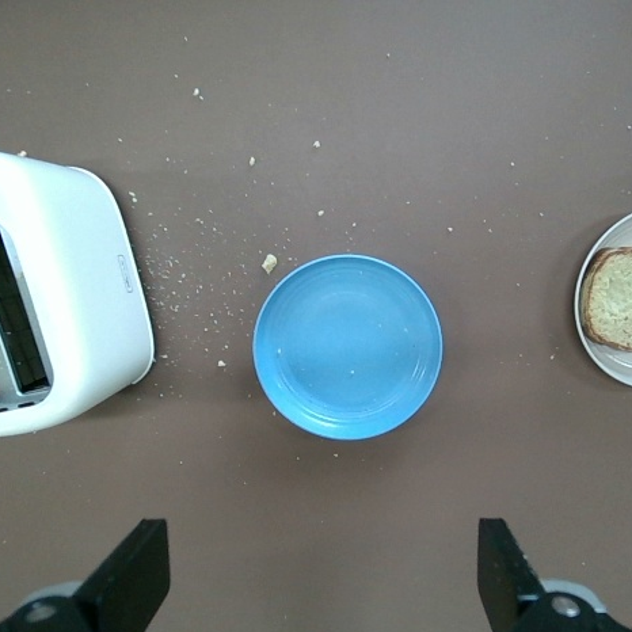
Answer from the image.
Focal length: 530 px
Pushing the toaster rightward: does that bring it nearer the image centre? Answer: yes
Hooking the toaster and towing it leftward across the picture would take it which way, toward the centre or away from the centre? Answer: away from the centre
